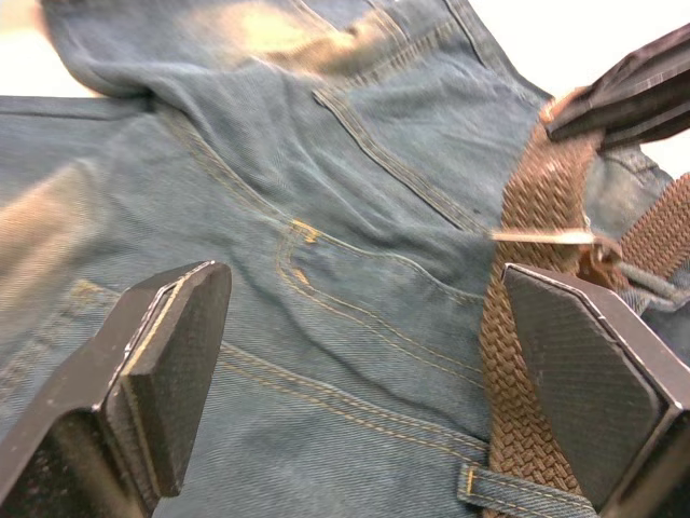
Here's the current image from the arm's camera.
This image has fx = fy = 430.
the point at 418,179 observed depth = 0.27 m
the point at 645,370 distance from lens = 0.06 m
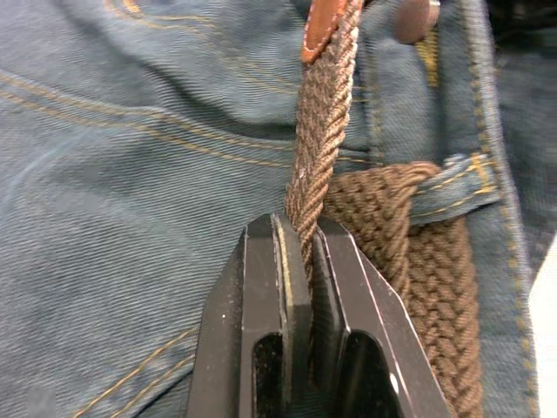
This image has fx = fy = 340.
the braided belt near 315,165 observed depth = 0.08 m
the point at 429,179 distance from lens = 0.09 m
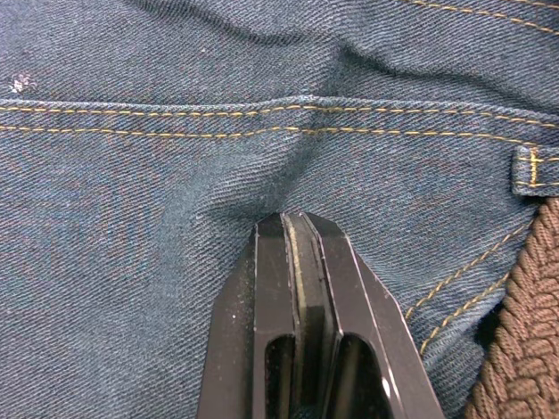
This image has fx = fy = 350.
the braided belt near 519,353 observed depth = 0.07 m
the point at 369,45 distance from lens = 0.09 m
